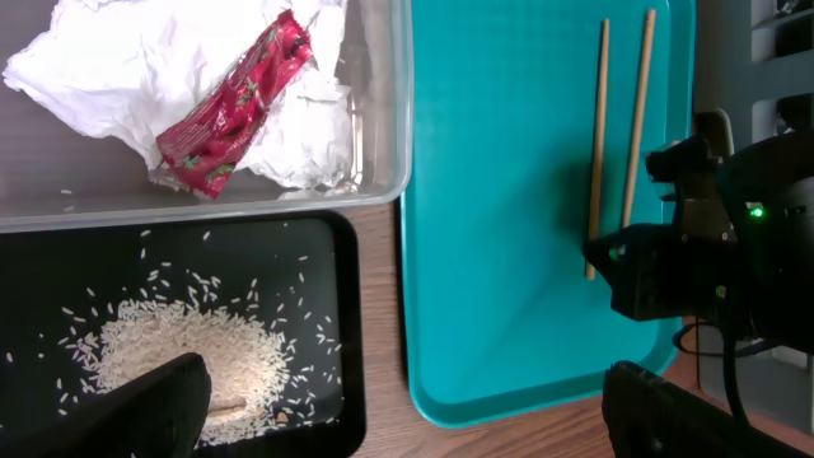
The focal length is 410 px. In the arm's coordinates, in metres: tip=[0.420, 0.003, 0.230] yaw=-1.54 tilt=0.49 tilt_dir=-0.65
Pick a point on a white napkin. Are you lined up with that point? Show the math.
White napkin: at (115, 76)
Going straight down, the gripper lands at: (309, 250)
Error right in the picture ≈ -0.119 m
Error up in the picture ≈ 0.115 m
Picture right, in the arm's axes = (cos(yaw), sin(yaw)) = (cos(-1.54), sin(-1.54)) = (0.031, -1.000)
Picture up, in the arm's axes = (-sin(yaw), cos(yaw)) = (1.000, 0.031)
Move = error right × picture right + error up × picture up = -0.119 × (0.031, -1.000) + 0.115 × (1.000, 0.031) = (0.111, 0.123) m
New position = tip + move = (0.420, 0.003) + (0.111, 0.123) = (0.531, 0.126) m
Distance to move = √(0.111² + 0.123²) = 0.166 m
Lined up (within 0.02 m)? 0.166 ≥ 0.02, so no
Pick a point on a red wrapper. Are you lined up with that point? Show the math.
Red wrapper: at (235, 108)
Going straight down, the gripper lands at: (309, 250)
Error right in the picture ≈ -0.047 m
Error up in the picture ≈ 0.094 m
Picture right, in the arm's axes = (cos(yaw), sin(yaw)) = (cos(-1.54), sin(-1.54)) = (0.031, -1.000)
Picture up, in the arm's axes = (-sin(yaw), cos(yaw)) = (1.000, 0.031)
Move = error right × picture right + error up × picture up = -0.047 × (0.031, -1.000) + 0.094 × (1.000, 0.031) = (0.093, 0.050) m
New position = tip + move = (0.420, 0.003) + (0.093, 0.050) = (0.513, 0.053) m
Distance to move = √(0.093² + 0.050²) = 0.106 m
Lined up (within 0.02 m)? 0.106 ≥ 0.02, so no
